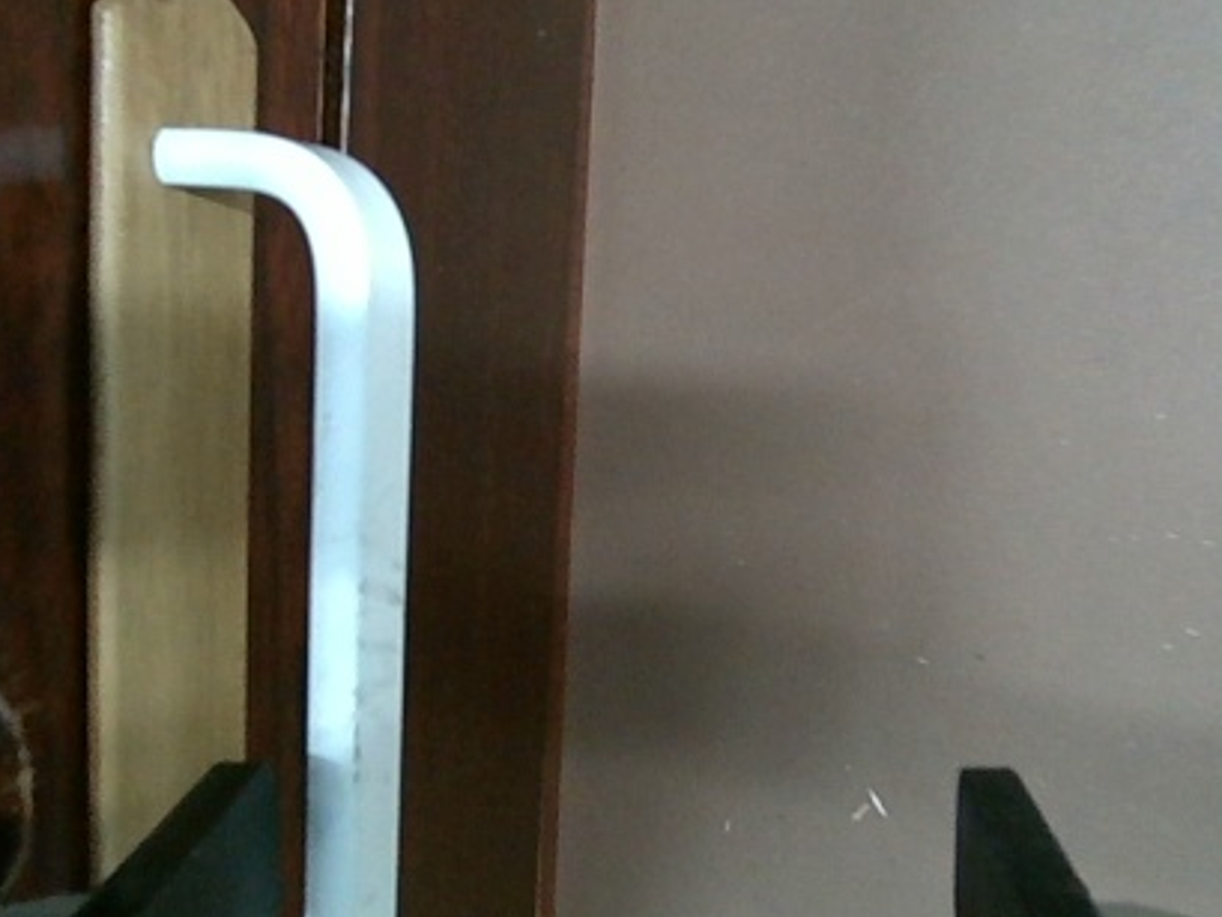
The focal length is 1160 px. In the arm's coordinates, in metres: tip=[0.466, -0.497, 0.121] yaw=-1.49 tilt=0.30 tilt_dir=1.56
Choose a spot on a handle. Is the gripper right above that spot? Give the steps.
Handle: pixel (342, 204)
Going straight down, the gripper lands at: (802, 602)
Error right in the image ≈ -0.023 m
Error up in the image ≈ 0.087 m
Image right, in the arm's axes = (cos(yaw), sin(yaw)) = (cos(-1.49), sin(-1.49)) = (0.081, -0.997)
Image up, in the arm's axes = (-sin(yaw), cos(yaw)) = (0.997, 0.081)
Move = error right * image right + error up * image up = -0.023 * (0.081, -0.997) + 0.087 * (0.997, 0.081) = (0.085, 0.030) m
New position = tip + move = (0.466, -0.497) + (0.085, 0.030) = (0.551, -0.467) m
Length of the move = sqrt(0.085^2 + 0.030^2) = 0.090 m
Lined up (within 0.02 m)? 0.090 >= 0.02, so no
